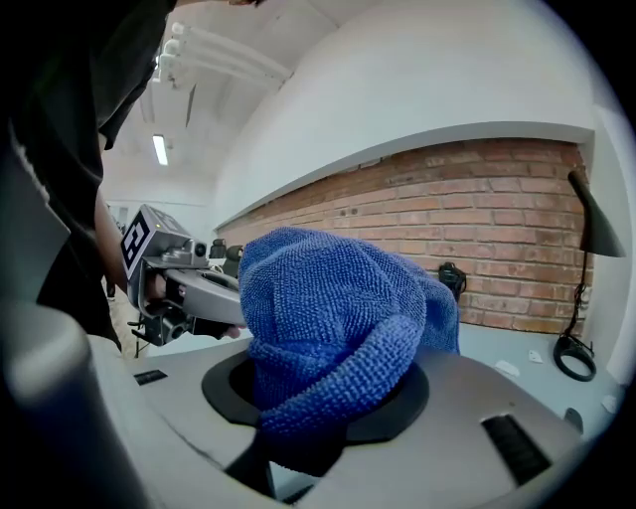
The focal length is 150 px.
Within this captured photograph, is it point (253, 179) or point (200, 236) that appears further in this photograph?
point (200, 236)

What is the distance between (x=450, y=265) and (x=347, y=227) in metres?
0.502

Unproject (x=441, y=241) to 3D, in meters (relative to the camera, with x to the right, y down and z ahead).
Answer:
(0.459, -0.045, 0.466)

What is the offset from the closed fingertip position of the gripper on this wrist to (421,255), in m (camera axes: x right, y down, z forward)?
(0.412, -0.042, 0.413)

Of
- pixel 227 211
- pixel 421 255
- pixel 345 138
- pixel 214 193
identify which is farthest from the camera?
pixel 214 193

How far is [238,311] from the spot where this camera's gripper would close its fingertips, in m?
0.071

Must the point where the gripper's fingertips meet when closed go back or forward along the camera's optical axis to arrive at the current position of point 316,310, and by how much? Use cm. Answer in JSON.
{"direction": "back", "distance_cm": 5.2}

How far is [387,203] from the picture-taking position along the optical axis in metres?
0.620

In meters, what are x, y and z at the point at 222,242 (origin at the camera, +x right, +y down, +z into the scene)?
(-2.015, -0.231, 2.839)

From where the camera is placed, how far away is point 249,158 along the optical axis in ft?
4.906

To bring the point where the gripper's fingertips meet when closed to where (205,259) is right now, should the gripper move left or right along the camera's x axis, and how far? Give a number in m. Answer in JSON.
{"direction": "left", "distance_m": 0.145}

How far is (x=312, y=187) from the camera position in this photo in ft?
3.153

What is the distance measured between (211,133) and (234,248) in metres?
2.439

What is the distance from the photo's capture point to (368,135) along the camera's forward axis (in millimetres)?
523

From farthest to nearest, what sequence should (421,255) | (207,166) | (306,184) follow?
(207,166) → (306,184) → (421,255)

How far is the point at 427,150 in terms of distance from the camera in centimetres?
46.9

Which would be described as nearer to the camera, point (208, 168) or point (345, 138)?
point (345, 138)

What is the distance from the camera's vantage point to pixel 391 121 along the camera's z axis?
0.444m

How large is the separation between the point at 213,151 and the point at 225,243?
196.6cm

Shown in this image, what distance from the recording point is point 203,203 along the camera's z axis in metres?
3.202

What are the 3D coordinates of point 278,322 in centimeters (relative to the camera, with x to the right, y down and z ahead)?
(-1.5, 2.7, 5.4)

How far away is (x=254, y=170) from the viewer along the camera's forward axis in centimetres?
136.1

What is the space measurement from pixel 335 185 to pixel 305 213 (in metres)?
0.289

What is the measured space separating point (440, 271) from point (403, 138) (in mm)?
502

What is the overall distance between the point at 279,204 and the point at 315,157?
1.987 ft

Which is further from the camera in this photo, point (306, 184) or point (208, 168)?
point (208, 168)

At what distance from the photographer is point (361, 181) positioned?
708mm
